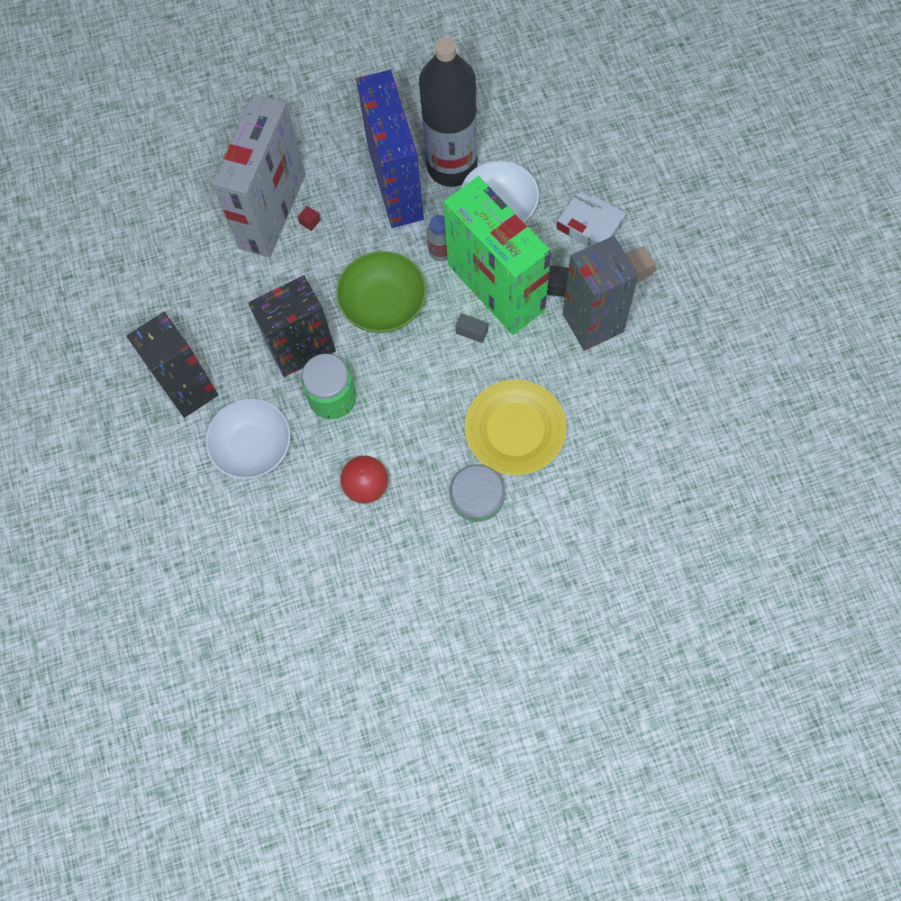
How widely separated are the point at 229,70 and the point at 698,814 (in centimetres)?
148.1

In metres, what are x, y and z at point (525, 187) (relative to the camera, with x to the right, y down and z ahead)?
(0.128, -0.447, 1.948)

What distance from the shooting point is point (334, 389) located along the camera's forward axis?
1746mm

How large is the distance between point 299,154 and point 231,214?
0.598 feet

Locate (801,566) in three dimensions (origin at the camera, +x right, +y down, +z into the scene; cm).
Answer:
(53.1, 17.5, 173.4)

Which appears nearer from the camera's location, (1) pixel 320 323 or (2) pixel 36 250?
(1) pixel 320 323

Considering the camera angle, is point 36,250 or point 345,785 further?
point 36,250

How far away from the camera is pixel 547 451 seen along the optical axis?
179.5cm

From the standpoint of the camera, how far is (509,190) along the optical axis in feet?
6.43

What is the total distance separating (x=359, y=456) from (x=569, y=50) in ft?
2.82

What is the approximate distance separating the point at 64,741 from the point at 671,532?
3.145ft

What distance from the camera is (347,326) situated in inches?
74.42

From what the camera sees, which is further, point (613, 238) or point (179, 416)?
point (179, 416)

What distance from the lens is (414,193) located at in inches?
73.43

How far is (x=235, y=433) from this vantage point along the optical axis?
72.06 inches

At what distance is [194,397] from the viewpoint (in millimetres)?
1811

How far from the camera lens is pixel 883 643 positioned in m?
1.69

